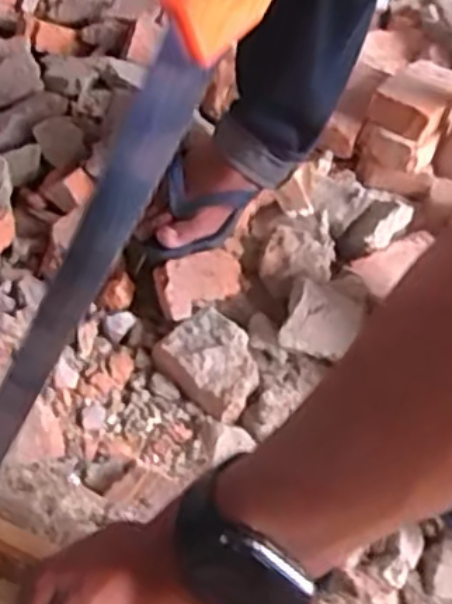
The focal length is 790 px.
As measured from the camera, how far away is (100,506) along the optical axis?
0.433 metres

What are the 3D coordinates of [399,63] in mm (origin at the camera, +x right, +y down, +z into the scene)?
(251, -347, 1162)

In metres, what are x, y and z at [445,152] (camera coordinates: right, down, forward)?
(0.282, -0.194, 1.044)

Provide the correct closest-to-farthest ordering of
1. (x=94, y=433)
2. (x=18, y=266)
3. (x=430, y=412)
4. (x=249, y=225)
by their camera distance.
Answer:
1. (x=430, y=412)
2. (x=94, y=433)
3. (x=18, y=266)
4. (x=249, y=225)

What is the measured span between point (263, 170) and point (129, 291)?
199mm

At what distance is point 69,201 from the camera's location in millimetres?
890

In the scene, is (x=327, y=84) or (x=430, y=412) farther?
(x=327, y=84)

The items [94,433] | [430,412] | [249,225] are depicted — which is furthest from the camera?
[249,225]

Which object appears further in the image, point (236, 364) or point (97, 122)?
point (97, 122)

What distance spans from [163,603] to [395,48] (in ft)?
3.355

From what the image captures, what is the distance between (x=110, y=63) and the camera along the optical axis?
42.36 inches

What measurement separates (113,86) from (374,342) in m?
0.872

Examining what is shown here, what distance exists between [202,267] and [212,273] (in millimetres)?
12

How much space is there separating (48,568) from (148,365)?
491 mm

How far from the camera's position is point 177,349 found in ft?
2.613

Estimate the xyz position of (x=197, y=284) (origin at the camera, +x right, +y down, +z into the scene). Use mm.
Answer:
(-31, -19, 834)

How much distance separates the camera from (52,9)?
1.260 meters

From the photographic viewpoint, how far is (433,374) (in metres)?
0.258

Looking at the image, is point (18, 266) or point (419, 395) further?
point (18, 266)

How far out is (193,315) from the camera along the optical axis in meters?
0.836

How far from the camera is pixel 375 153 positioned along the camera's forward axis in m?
0.996

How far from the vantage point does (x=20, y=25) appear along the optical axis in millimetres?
1190

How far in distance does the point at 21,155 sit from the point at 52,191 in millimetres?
84
